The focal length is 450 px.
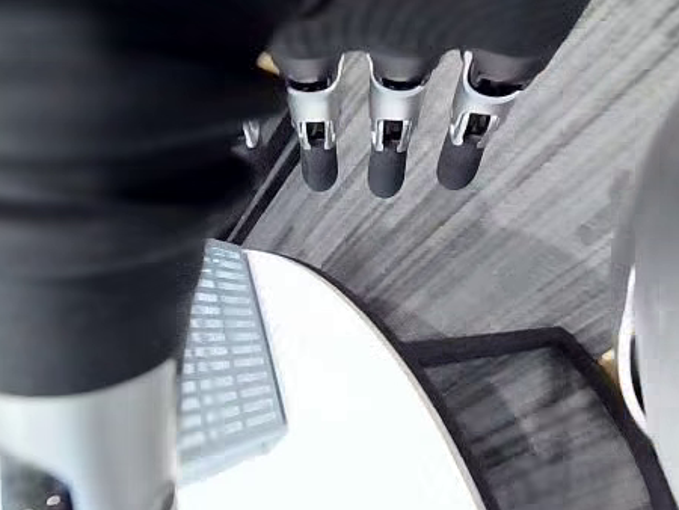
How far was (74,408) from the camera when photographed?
70mm

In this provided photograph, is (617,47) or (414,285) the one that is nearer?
(617,47)

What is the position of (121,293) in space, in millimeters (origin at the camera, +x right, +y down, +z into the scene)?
(-31, 5, 62)

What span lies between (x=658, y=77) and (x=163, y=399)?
826mm

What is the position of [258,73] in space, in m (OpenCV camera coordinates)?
(-0.011, -0.025, 0.062)

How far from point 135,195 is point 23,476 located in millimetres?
60

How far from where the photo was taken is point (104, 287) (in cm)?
6.0

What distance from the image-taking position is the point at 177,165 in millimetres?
57

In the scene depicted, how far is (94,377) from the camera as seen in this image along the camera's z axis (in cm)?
6.9

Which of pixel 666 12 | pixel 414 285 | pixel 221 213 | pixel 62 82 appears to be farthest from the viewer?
pixel 414 285

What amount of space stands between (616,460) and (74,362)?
85.3 centimetres

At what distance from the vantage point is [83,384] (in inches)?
2.68

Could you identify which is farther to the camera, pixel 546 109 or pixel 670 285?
pixel 546 109

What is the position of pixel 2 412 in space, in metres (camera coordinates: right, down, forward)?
(-0.055, 0.026, 0.070)

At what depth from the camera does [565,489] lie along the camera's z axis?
773 mm

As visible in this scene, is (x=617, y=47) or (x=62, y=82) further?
(x=617, y=47)

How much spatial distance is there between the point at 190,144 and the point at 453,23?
5.5cm

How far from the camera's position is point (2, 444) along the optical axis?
75 millimetres

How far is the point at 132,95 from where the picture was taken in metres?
0.047

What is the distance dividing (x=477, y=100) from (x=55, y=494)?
146 millimetres

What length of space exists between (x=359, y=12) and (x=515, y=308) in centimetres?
83.9

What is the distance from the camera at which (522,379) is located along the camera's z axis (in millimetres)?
818

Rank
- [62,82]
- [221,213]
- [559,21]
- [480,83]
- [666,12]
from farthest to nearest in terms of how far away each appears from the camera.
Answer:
[666,12]
[480,83]
[559,21]
[221,213]
[62,82]
